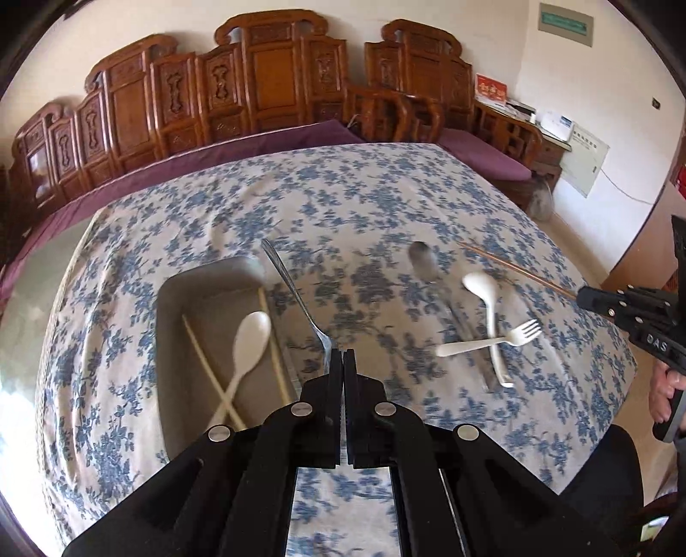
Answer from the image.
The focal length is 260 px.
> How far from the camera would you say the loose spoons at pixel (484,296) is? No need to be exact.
12 inches
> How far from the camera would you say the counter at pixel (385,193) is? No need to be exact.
18 inches
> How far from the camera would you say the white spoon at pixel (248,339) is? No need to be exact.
10 inches
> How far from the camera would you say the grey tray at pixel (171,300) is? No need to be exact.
10 inches
